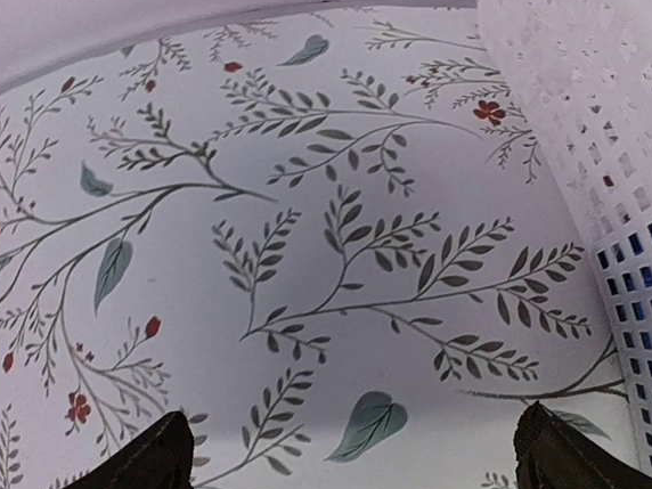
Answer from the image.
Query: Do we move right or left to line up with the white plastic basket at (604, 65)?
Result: right
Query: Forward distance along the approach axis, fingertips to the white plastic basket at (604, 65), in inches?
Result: 1.3
